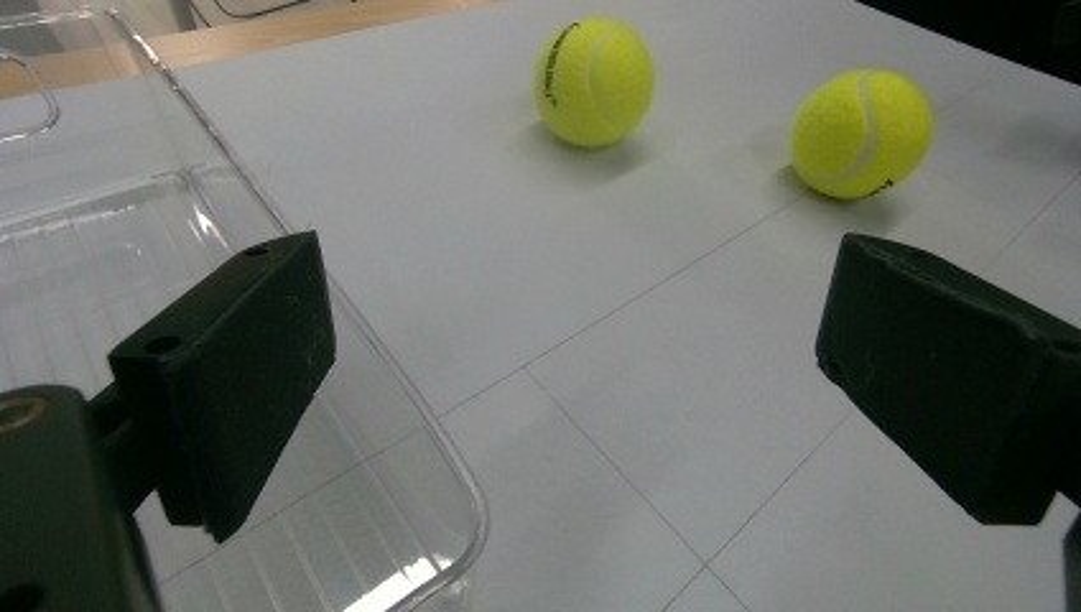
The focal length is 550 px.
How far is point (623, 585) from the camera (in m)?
0.159
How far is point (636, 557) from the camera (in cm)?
16.5
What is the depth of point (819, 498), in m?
0.185
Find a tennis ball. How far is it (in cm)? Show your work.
Location: (865, 118)
Edge pixels: (861, 70), (861, 197)
Size in the image = 197 − 70 = 127 px
Actual size ≈ 6.4 cm
Depth = focal length × actual size ÷ size in the image = 550 × 6.4 ÷ 127 = 27.7 cm
